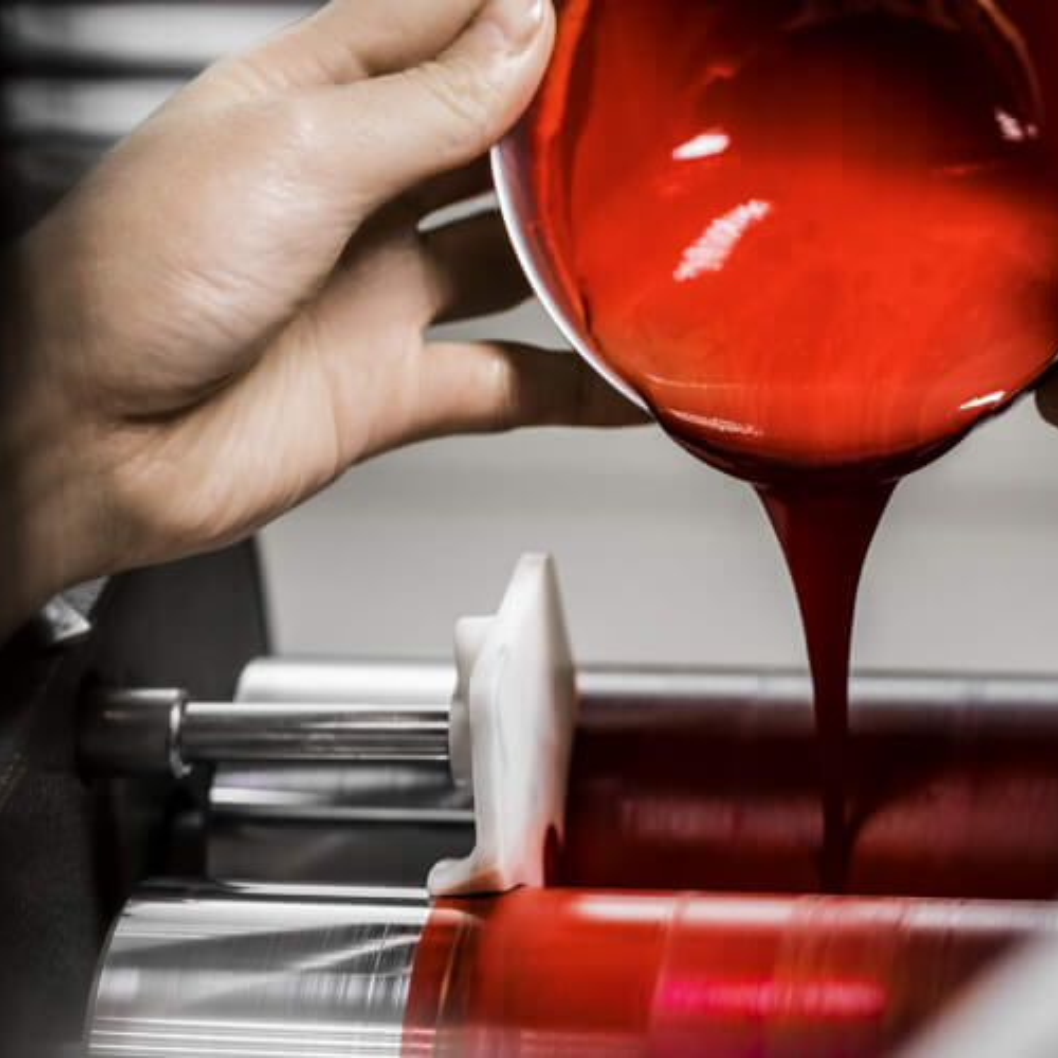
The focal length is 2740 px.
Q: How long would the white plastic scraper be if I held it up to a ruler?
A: 65mm
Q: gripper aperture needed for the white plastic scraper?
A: 23mm
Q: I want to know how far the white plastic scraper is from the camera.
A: 524mm
